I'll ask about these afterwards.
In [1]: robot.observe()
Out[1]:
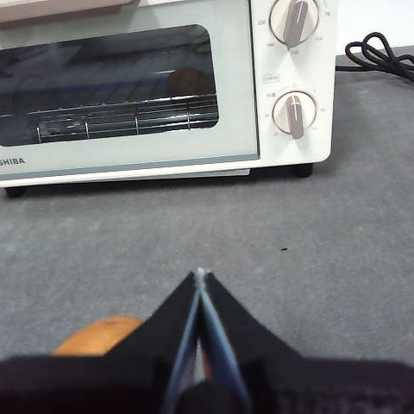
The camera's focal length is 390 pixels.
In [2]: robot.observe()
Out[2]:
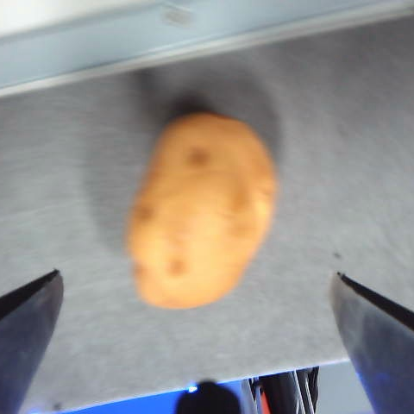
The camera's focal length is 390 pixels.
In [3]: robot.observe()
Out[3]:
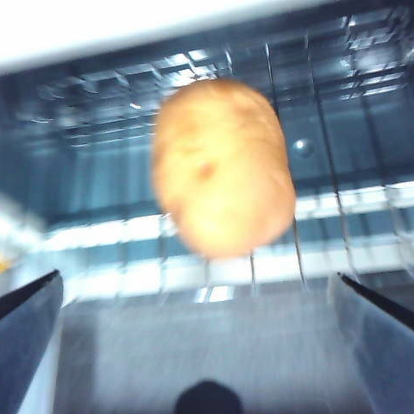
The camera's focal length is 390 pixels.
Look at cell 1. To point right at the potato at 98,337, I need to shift 4.2 cm to the left and 3.2 cm down.
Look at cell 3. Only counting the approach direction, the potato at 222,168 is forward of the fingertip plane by 4.1 cm.
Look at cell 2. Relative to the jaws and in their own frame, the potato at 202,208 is 0.0 cm to the left, 0.8 cm up and 4.7 cm forward.
